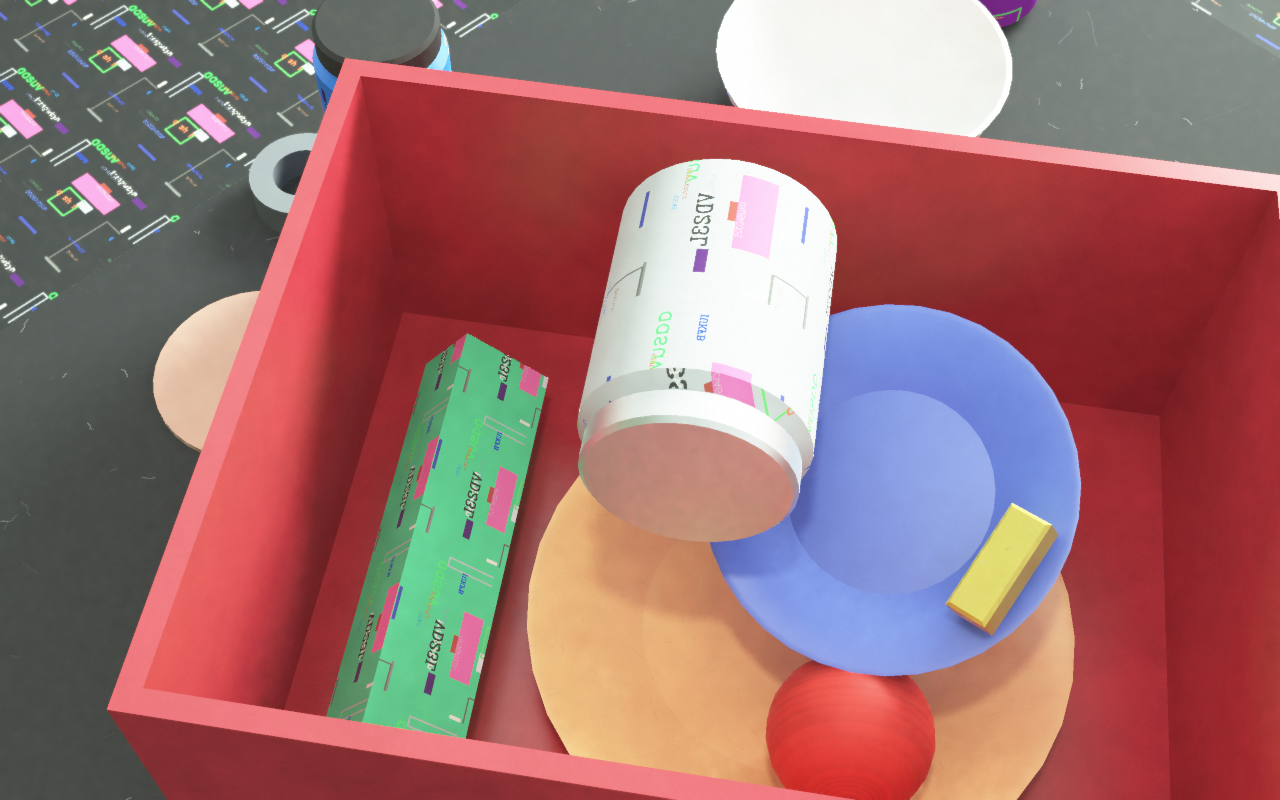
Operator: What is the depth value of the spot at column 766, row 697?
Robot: 69.7 centimetres
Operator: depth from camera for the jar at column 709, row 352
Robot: 56.4 centimetres
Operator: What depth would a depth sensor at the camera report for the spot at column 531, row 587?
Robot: 70.4 centimetres
